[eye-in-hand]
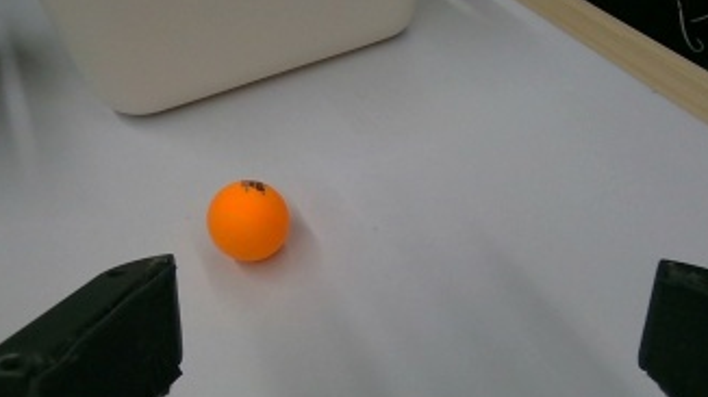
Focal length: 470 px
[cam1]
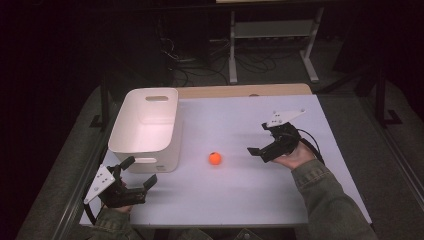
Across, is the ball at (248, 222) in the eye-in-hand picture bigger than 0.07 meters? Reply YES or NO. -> NO.
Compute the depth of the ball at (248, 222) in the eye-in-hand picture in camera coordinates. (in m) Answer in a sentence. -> Relative to the camera, the ball at (248, 222) in the eye-in-hand picture sits at a depth of 0.22 meters.
